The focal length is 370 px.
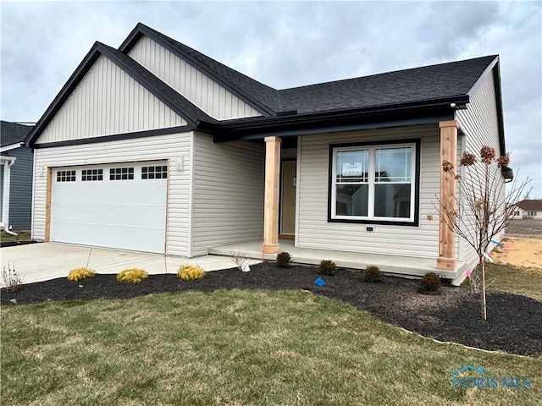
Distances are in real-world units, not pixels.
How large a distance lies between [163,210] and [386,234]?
5295mm

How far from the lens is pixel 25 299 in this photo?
518cm

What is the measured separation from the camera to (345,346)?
3531 millimetres

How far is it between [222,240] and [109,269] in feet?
9.64

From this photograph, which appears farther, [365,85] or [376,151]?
[365,85]

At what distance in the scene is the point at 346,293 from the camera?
5.41 meters

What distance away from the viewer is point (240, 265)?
7.13 meters

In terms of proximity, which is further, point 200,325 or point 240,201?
point 240,201

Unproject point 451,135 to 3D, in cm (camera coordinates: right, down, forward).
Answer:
(311, -116, 630)

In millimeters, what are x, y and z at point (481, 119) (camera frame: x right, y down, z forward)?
(5427, -2151, 9430)

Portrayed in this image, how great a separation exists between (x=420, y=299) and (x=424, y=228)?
275 cm

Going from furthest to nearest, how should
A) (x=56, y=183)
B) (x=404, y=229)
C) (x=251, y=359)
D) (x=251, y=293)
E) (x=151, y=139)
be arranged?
(x=56, y=183)
(x=151, y=139)
(x=404, y=229)
(x=251, y=293)
(x=251, y=359)

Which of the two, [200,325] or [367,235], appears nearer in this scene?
[200,325]

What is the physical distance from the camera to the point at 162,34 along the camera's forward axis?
10875 millimetres

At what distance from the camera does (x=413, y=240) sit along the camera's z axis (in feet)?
25.0

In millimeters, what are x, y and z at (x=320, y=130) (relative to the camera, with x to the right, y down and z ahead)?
(1047, -1530, 7727)

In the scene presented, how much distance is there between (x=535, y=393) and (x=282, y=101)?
9.69m

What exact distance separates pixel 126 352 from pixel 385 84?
8946 millimetres

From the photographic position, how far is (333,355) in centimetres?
332

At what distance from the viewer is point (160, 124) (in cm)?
910

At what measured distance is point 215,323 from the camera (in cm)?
417

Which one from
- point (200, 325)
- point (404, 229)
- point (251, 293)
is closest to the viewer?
point (200, 325)

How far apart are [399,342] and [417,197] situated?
4.58 meters
